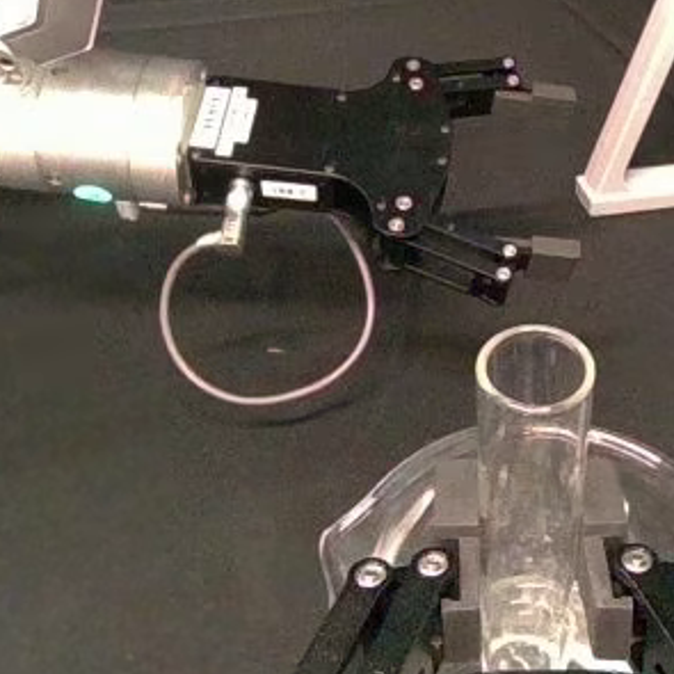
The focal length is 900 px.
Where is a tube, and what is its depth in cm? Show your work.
Location: (533, 371)
Opposite edges: (478, 498), (581, 498)
Size in pixels = 581 - 478 = 103 px
Physical size: about 1.6 cm
Depth = focal length * physical size / size in pixels = 900 * 1.6 / 103 = 14.0 cm
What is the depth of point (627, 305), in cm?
45.8
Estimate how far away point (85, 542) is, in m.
0.328
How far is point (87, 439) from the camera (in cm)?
36.5
